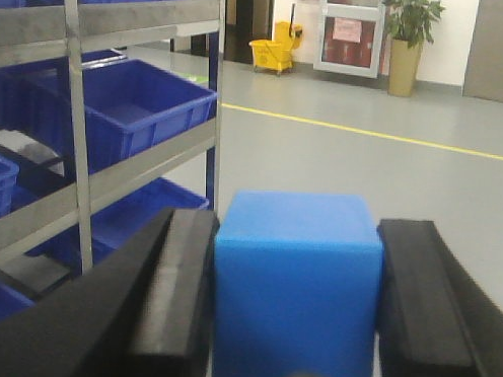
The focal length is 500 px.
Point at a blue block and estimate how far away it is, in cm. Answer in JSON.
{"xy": [300, 255], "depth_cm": 9.7}
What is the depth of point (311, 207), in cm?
11.5
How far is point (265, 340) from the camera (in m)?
0.10
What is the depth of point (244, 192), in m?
0.12
